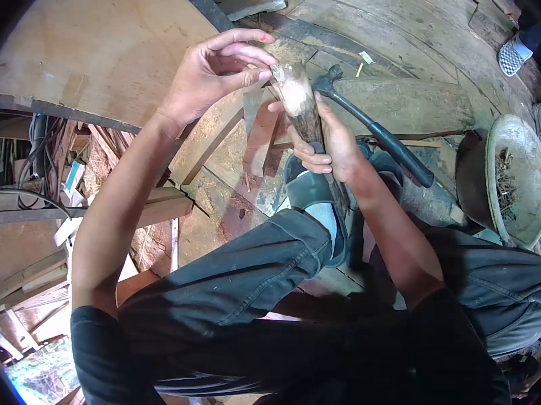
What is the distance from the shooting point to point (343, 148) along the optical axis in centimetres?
24.6

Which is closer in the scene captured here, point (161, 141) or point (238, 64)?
point (161, 141)

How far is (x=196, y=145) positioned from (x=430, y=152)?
623 mm

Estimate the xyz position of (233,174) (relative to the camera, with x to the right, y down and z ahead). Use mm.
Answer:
(-100, -76, 553)

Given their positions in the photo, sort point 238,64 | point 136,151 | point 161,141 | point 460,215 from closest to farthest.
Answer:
1. point 136,151
2. point 161,141
3. point 238,64
4. point 460,215

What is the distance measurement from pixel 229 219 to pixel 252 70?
0.428 metres

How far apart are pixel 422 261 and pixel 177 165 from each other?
2.047 feet

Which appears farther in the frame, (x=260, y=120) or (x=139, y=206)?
(x=260, y=120)

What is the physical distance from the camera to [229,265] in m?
0.294

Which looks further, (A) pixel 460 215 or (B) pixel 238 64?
(A) pixel 460 215

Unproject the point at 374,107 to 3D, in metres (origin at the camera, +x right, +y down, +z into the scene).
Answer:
(0.213, -0.199, 0.362)

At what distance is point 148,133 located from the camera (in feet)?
0.602

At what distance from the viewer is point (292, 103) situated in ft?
0.756

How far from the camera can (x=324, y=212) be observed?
1.322ft

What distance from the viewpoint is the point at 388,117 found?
0.356 m

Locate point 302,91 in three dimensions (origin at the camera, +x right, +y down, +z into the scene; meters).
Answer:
(0.037, -0.131, 0.218)

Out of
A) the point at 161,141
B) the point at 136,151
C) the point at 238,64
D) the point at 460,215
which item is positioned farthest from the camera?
the point at 460,215

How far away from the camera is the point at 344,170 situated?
274 millimetres

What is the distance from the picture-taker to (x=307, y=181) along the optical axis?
430mm

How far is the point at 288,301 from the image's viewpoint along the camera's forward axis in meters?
0.526

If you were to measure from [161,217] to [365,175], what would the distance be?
0.449 meters

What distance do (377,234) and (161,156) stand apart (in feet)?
0.995

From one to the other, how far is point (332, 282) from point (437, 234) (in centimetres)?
29.4
